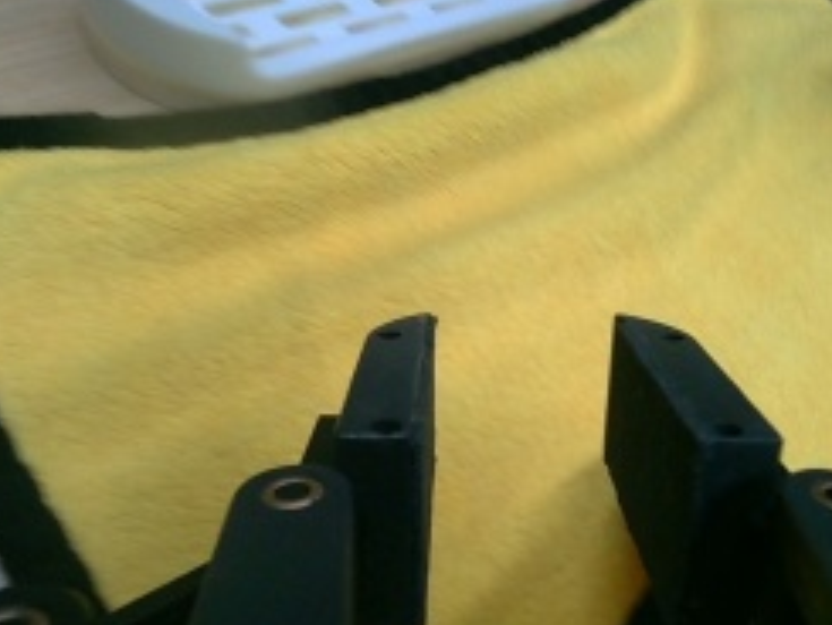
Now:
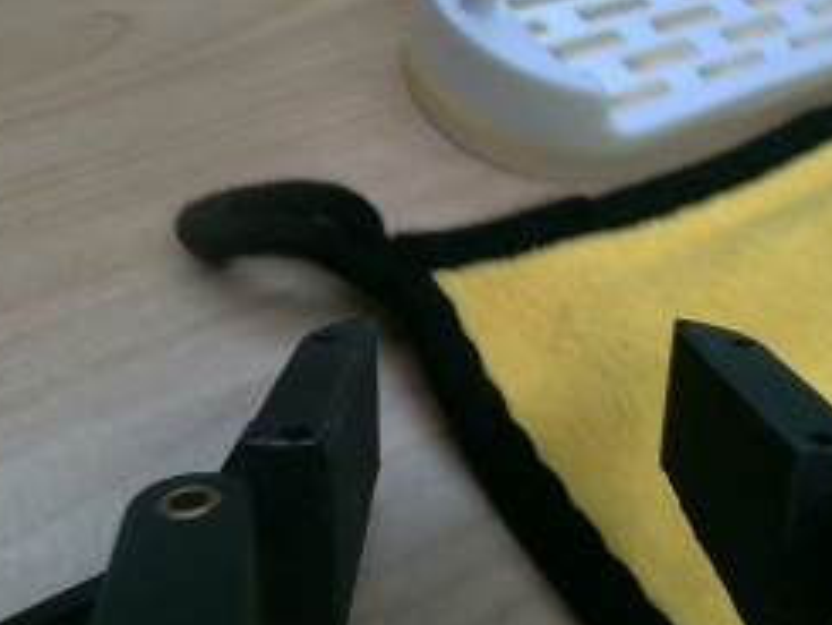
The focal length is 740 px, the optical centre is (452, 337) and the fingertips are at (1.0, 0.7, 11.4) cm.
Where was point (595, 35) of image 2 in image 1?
out of view
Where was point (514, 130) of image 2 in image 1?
[171, 74]
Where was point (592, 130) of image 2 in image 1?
[236, 74]
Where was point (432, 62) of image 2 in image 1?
[93, 12]
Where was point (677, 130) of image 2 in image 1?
[321, 75]
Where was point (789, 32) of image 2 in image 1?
out of view
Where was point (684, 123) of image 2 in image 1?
[327, 70]
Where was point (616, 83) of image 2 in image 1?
[269, 36]
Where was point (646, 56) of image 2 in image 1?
[302, 14]
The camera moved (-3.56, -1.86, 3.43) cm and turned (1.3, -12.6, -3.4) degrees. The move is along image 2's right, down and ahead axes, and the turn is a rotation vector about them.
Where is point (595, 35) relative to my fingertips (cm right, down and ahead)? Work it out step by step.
In image 1: out of view, so can't triangulate
Estimated depth ≈ 16.8 cm
Right of the camera = (x − centre x) × depth / focal length = (595 − 452) × 16.8 / 740 = 3.2 cm
Down from the camera = (y − centre y) × depth / focal length = (35 − 337) × 16.8 / 740 = -6.9 cm
From the fingertips = (right, down, depth) − fingertips = (3.2, -6.9, 16.8) − (1.0, 0.7, 11.4) = (2.2, -7.6, 5.4) cm
Between the fingers? no
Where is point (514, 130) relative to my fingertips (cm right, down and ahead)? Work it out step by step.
In image 1: (171, 74)
Lens distortion: small
Corrected for the turn = (171, 74) rotated by (-1.3, 12.6, 3.4) degrees = (361, 96)
Parallax in x = 361 − 514 = -153 px
Pixels from centre = 361 − 452 = -91 px
Depth = (focal length × move right − pixels from centre × move ahead) / parallax = (740 × (-3.56) − (-91) × 3.43) / (-153) = (-2634.4 − (-312.13)) / (-153) = -2322.27 / (-153) = 15.2 cm
Right of the camera = (x − centre x) × depth / focal length = (514 − 452) × 15.2 / 740 = 1.3 cm
Down from the camera = (y − centre y) × depth / focal length = (130 − 337) × 15.2 / 740 = -4.3 cm
From the fingertips = (right, down, depth) − fingertips = (1.3, -4.3, 15.2) − (1.0, 0.7, 11.4) = (0.3, -5.0, 3.8) cm
Between the fingers? no
